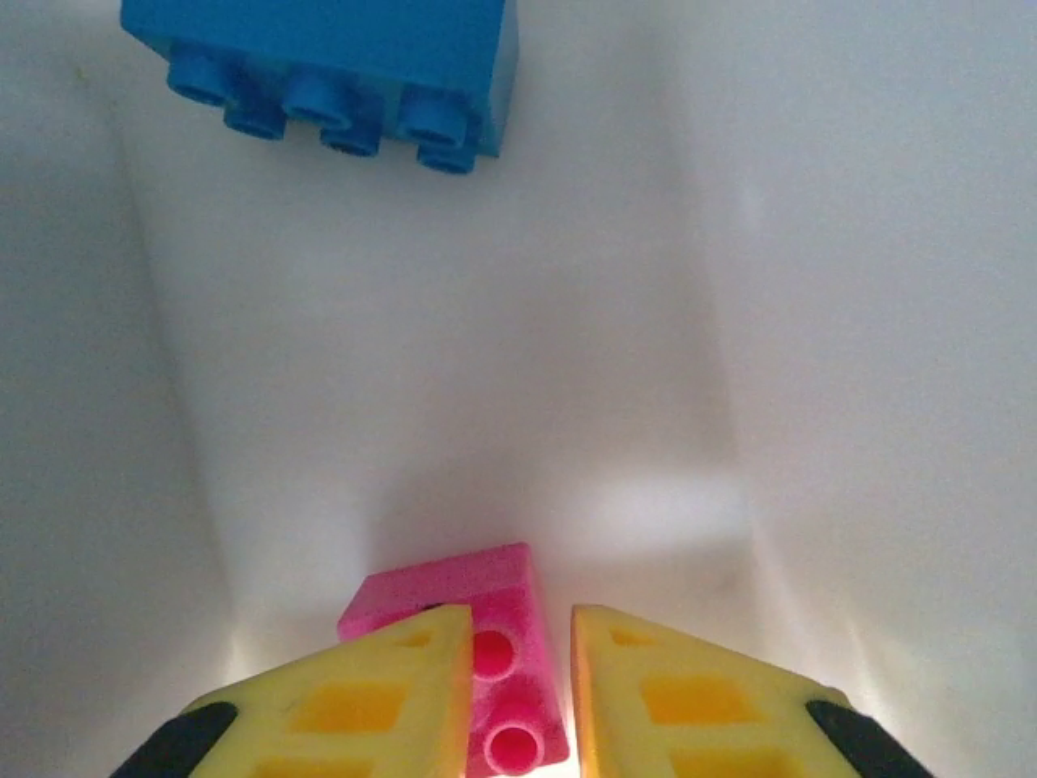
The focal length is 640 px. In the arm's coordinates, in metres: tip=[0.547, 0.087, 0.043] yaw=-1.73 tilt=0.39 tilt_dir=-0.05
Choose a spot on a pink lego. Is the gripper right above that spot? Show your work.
Pink lego: pixel (511, 649)
Going straight down, the gripper lands at: (523, 636)
Gap right in the picture ≈ -0.002 m
Gap up in the picture ≈ -0.001 m
Picture right, in the arm's axes = (cos(yaw), sin(yaw)) = (cos(-1.73), sin(-1.73)) = (-0.159, -0.987)
Picture up, in the arm's axes = (-sin(yaw), cos(yaw)) = (0.987, -0.159)
Move = gap right × picture right + gap up × picture up = -0.002 × (-0.159, -0.987) + (-0.001) × (0.987, -0.159) = (-0.001, 0.002) m
New position = tip + move = (0.547, 0.087) + (-0.001, 0.002) = (0.546, 0.089) m
Distance to move = √((-0.001)² + 0.002²) = 0.002 m
Lined up (within 0.02 m)? 0.002 < 0.02, so yes
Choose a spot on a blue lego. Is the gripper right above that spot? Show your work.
Blue lego: pixel (324, 65)
Going straight down, the gripper lands at: (523, 636)
Gap right in the picture ≈ -0.025 m
Gap up in the picture ≈ 0.077 m
Picture right, in the arm's axes = (cos(yaw), sin(yaw)) = (cos(-1.73), sin(-1.73)) = (-0.159, -0.987)
Picture up, in the arm's axes = (-sin(yaw), cos(yaw)) = (0.987, -0.159)
Move = gap right × picture right + gap up × picture up = -0.025 × (-0.159, -0.987) + 0.077 × (0.987, -0.159) = (0.080, 0.012) m
New position = tip + move = (0.547, 0.087) + (0.080, 0.012) = (0.627, 0.099) m
Distance to move = √(0.080² + 0.012²) = 0.081 m
Lined up (within 0.02 m)? 0.081 ≥ 0.02, so no
